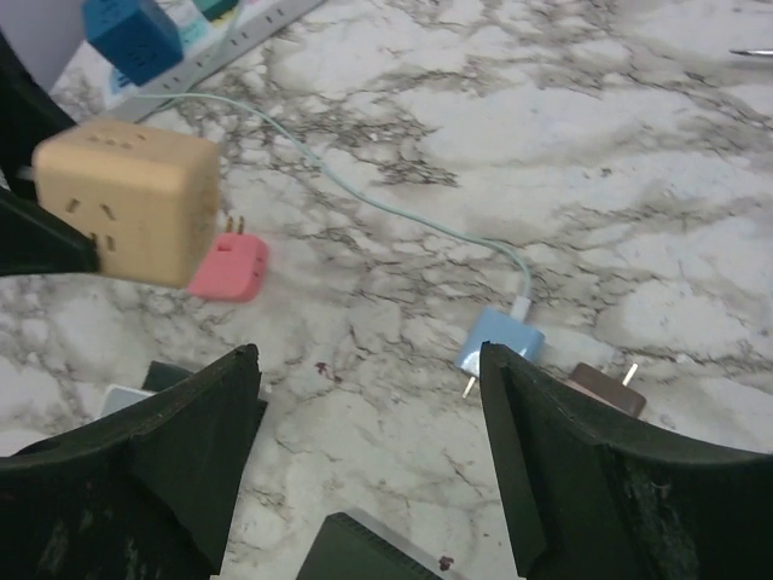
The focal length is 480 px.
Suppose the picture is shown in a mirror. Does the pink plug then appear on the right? yes
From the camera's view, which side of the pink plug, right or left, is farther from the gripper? left
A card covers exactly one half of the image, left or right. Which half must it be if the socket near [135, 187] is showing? right
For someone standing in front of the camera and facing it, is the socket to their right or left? right
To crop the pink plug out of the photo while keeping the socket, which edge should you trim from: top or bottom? bottom
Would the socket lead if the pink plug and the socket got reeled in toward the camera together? yes
